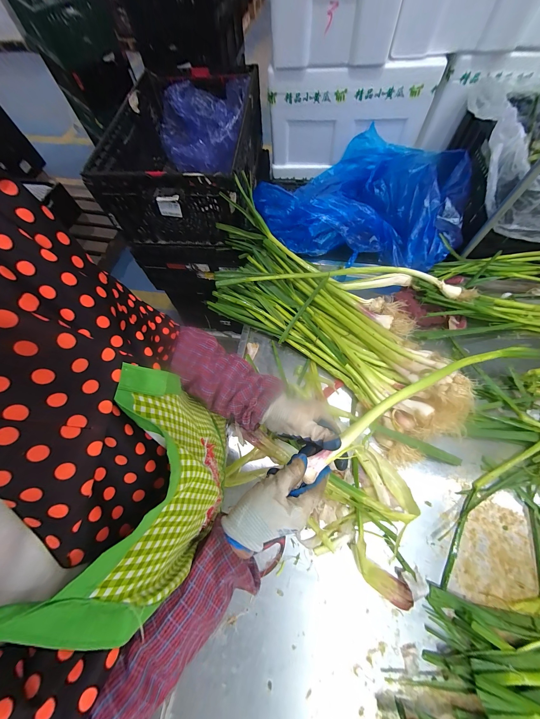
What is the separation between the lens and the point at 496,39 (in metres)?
0.577

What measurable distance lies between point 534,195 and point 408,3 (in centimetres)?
57.8

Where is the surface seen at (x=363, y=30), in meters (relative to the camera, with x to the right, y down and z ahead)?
(0.222, -0.779, 0.576)

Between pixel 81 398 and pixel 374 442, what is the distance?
1.742 ft

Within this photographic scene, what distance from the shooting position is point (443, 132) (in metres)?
0.731

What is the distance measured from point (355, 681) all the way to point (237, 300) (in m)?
0.742

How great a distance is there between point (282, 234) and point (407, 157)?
37.8 centimetres

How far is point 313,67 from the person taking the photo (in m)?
0.649

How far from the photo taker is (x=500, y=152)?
51.2cm

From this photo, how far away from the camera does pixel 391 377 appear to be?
1.784ft

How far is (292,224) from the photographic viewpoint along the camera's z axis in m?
0.625

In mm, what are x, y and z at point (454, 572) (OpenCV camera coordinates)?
(335, 387, 442)

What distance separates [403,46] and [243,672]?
151.2 cm

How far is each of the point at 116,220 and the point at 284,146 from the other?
0.606 metres

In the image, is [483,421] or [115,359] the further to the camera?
[483,421]

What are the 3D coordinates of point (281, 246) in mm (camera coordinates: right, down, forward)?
(32, -308, 663)

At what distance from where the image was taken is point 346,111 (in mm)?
717

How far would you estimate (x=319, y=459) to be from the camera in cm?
34.2

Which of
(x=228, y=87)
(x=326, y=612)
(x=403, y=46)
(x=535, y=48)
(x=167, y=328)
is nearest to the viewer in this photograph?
(x=167, y=328)

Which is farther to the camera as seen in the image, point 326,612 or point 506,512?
point 506,512

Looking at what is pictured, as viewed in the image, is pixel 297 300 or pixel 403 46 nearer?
pixel 297 300

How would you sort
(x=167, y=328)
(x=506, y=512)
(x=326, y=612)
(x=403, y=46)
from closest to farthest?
(x=167, y=328), (x=326, y=612), (x=506, y=512), (x=403, y=46)

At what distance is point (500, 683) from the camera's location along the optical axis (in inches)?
13.82
